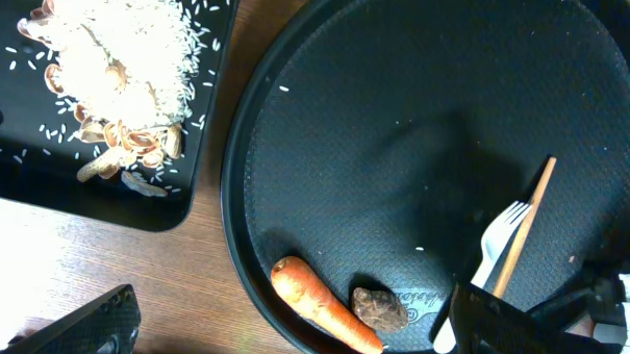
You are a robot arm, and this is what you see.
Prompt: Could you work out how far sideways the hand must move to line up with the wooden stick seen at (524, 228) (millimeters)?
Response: right by 197 mm

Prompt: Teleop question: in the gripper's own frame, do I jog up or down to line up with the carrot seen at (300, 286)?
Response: down

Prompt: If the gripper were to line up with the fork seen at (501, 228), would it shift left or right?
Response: right

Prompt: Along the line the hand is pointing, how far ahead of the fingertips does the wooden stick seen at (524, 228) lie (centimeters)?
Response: 17.4 cm

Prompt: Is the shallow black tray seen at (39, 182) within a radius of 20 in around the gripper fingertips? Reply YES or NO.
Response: YES

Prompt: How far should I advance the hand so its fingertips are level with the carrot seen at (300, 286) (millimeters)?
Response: 125 mm

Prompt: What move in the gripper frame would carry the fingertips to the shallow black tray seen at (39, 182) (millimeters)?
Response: left by 185 mm, down by 34 mm, forward by 144 mm

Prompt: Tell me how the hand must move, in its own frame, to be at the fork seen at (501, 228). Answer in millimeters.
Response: right by 175 mm, down by 91 mm, forward by 171 mm

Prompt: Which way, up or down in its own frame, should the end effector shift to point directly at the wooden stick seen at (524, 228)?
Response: down

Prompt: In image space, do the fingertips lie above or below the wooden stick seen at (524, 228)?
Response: below

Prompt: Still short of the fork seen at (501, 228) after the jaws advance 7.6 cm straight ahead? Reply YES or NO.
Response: YES

